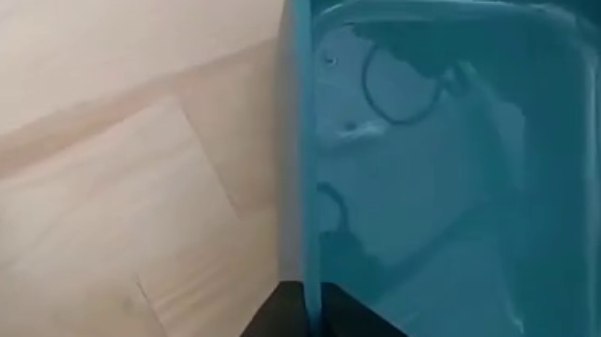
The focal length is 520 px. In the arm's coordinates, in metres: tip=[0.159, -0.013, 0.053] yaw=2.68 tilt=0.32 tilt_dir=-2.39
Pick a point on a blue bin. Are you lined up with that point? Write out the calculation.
Blue bin: at (526, 97)
Spot straight below the gripper: (265, 263)
Gap right in the picture ≈ 0.088 m
Gap up in the picture ≈ 0.056 m
Picture right, in the arm's axes = (cos(yaw), sin(yaw)) = (cos(2.68), sin(2.68)) = (-0.895, 0.445)
Picture up, in the arm's axes = (-sin(yaw), cos(yaw)) = (-0.445, -0.895)
Move = gap right × picture right + gap up × picture up = 0.088 × (-0.895, 0.445) + 0.056 × (-0.445, -0.895) = (-0.104, -0.011) m
Goal = tip + move = (0.159, -0.013) + (-0.104, -0.011) = (0.055, -0.024) m
Distance to move = √((-0.104)² + (-0.011)²) = 0.105 m
Lined up (within 0.02 m)? 0.105 ≥ 0.02, so no
